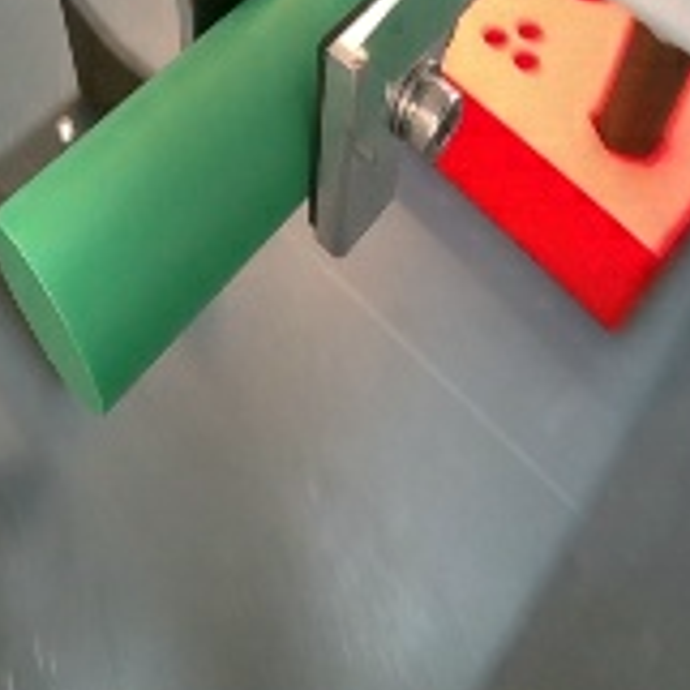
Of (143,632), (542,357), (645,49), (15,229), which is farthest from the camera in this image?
(542,357)

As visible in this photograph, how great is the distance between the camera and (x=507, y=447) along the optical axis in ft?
1.06

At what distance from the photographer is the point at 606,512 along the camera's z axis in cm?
29.8

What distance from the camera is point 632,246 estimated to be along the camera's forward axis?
0.32 metres

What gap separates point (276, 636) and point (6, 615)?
0.11 m

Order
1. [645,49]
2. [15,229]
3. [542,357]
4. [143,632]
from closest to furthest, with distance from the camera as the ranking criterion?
[15,229] → [143,632] → [645,49] → [542,357]

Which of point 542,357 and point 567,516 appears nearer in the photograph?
point 567,516

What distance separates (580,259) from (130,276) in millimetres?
288

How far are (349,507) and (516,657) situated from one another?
0.258 ft

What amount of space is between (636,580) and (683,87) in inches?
6.53

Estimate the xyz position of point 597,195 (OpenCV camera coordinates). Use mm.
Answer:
(117, -53, 327)

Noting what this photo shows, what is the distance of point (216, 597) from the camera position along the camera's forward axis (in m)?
0.28

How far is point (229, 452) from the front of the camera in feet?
1.01

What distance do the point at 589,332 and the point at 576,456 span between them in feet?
0.18

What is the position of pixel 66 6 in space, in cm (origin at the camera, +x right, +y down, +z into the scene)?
(-15.5, -14.2, 34.7)

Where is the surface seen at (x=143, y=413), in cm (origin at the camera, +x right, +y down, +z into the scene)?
(-9.6, 2.5, 31.3)

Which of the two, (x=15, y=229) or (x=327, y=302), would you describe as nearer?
(x=15, y=229)

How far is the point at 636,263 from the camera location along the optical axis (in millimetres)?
326

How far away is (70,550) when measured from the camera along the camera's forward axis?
0.28 m

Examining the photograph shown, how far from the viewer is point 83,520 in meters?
0.29

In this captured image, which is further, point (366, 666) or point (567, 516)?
point (567, 516)

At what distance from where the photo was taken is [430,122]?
0.369 feet

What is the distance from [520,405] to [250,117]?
9.69 inches
